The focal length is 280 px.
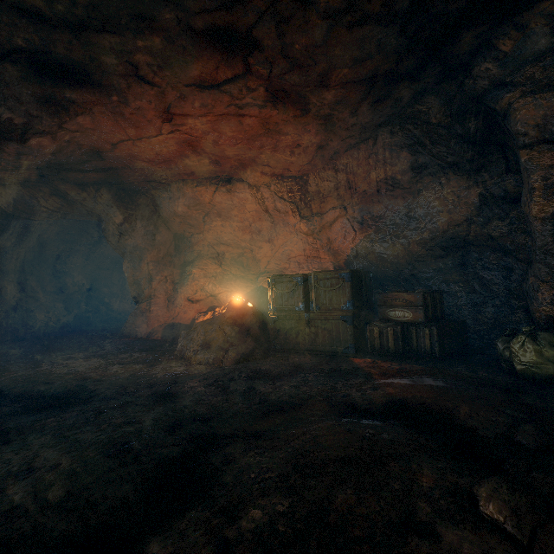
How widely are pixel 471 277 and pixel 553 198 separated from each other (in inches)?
107

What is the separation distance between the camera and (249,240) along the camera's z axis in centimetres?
1040

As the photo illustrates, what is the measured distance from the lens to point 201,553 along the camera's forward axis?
146 cm

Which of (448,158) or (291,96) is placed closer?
(291,96)

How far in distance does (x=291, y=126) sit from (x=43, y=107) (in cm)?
446

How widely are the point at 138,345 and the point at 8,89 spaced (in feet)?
21.7

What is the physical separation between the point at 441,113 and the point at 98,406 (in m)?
7.67

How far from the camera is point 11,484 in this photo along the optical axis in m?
2.32

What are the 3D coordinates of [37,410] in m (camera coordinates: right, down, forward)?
(-3.58, 2.00, 4.14)

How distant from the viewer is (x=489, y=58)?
4.42 meters

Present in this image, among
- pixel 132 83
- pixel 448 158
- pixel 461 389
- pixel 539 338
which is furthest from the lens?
pixel 448 158

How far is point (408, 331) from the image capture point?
5.61 meters

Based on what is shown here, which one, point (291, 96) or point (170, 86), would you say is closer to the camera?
point (170, 86)

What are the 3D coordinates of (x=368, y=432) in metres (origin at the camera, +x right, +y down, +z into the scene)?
(0.87, 1.47, 2.63)

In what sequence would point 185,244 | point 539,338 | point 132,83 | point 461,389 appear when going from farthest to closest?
point 185,244
point 132,83
point 539,338
point 461,389

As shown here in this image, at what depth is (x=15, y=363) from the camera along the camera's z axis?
296 inches

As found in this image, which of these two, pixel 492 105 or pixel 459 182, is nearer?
pixel 492 105

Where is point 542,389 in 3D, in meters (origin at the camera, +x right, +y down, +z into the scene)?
(3.28, 1.40, 3.42)

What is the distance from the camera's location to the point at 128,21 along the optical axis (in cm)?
351

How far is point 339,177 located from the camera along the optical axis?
7.95 meters

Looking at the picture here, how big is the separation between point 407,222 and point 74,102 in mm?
7522

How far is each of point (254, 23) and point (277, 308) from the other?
511 centimetres

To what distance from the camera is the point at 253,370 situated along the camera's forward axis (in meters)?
4.90
